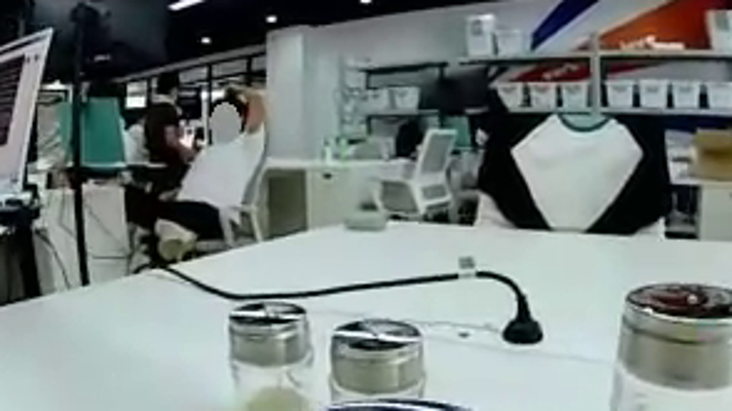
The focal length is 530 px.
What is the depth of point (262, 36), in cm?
571.0
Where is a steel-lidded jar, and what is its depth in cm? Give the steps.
Pixel: (379, 352)
Edges: (331, 362), (420, 356)
Size in pixels = sqrt((420 - 331)^2 + (362 - 356)^2) = 89 px
True size: about 4.1 cm
Depth = focal length * true size / size in pixels = 530 * 4.1 / 89 = 24.4 cm
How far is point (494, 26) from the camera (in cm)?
506.5
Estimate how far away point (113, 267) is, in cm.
200.0
